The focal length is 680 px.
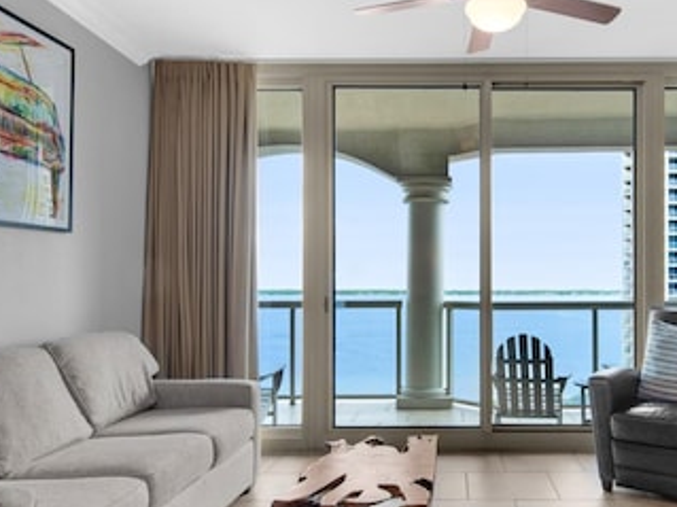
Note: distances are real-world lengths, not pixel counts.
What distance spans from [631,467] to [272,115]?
3.30m

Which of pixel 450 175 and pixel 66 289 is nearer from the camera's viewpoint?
pixel 66 289

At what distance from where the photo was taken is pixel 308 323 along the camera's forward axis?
15.5ft

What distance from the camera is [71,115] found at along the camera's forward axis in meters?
3.88

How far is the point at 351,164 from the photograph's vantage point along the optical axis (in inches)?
190

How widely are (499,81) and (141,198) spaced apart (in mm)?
2544

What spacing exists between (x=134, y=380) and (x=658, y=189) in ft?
11.5

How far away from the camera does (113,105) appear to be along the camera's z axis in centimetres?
443

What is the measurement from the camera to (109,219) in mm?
4357

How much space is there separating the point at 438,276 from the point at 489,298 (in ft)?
1.36

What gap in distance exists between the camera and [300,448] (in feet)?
15.4

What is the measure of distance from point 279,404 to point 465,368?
1347 millimetres

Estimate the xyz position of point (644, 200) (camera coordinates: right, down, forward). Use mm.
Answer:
(2102, -368, 4407)

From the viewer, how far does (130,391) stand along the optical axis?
376cm

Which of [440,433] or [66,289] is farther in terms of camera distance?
[440,433]

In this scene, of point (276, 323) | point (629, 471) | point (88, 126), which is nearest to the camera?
point (629, 471)

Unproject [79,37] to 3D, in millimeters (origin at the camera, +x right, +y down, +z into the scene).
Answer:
(-1387, -1183, 4048)

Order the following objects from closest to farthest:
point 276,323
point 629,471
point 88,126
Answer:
point 629,471
point 88,126
point 276,323

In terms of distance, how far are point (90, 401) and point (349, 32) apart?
2.52m

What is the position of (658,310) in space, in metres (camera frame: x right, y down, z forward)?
(1.97, 0.35, 3.91)

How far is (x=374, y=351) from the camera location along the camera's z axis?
4895 mm

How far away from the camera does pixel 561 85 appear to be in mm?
4537

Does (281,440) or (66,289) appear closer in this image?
(66,289)
